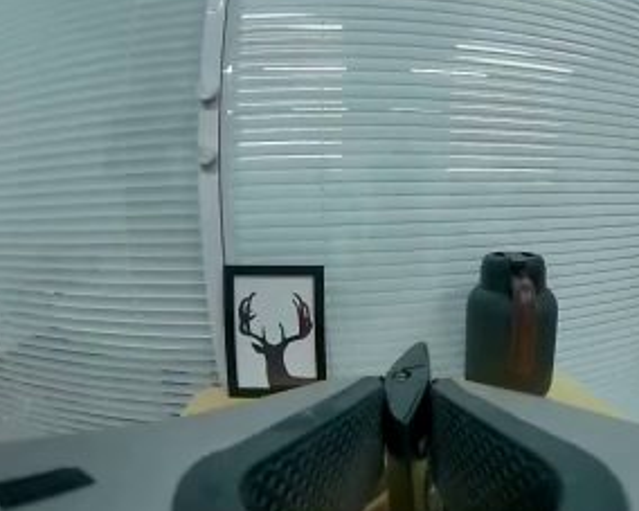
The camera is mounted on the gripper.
I'd like the distance from the camera to the spot at [433, 232]. Report lengths in millimetres.
Answer:
About 530 millimetres from the camera.
Can you tell how far the spot at [325, 176] is from the camera in millimetres?
Answer:
I'd say 535 millimetres.
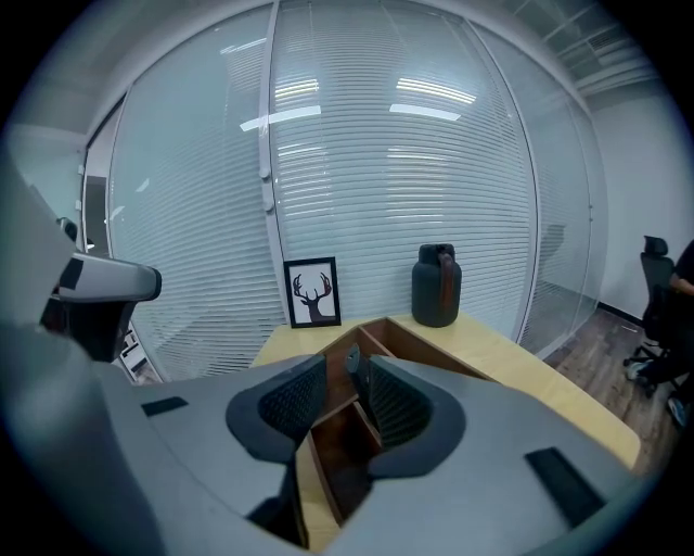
I'd like the distance from the camera to the box at [419, 345]. Report lengths in millimetres.
Answer:
About 198 millimetres from the camera.
Can you tell how far the spot at [408, 267] is from the camera in millimetres?
Answer:
I'd say 514 millimetres.
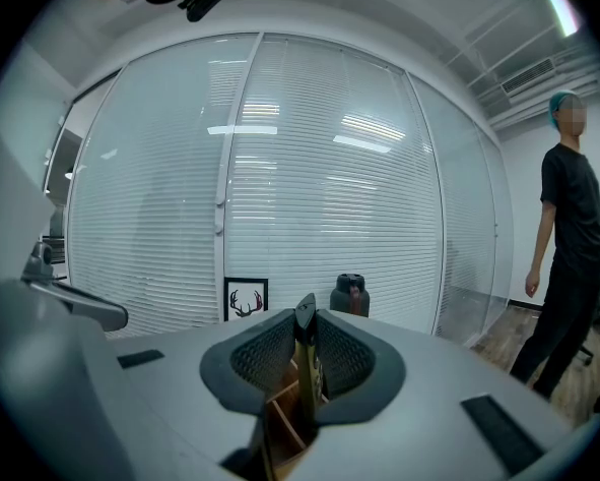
I'd like the distance from the camera to the spot at [243, 271]. Report lengths in millimetres.
Answer:
About 543 millimetres from the camera.
Can you tell how far the spot at [196, 159] is from the camera in millimetres?
Answer:
I'd say 505 millimetres.
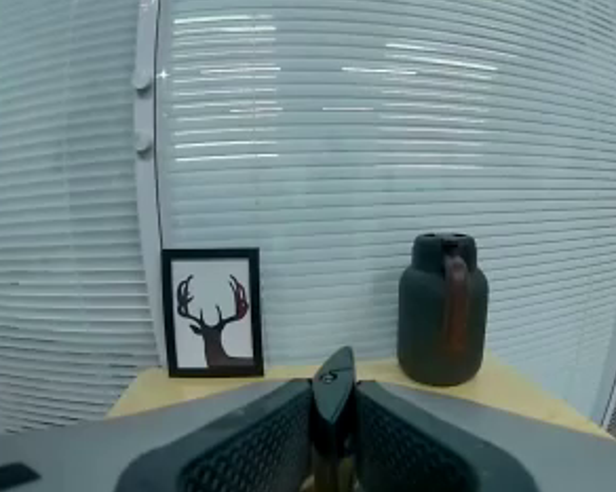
I'd like the distance from the camera to the spot at [79, 125]. Report lengths in millimetres.
Answer:
About 471 millimetres from the camera.
Can you tell how far the spot at [374, 193] is from the camera in millimetres?
Answer:
I'd say 522 millimetres.
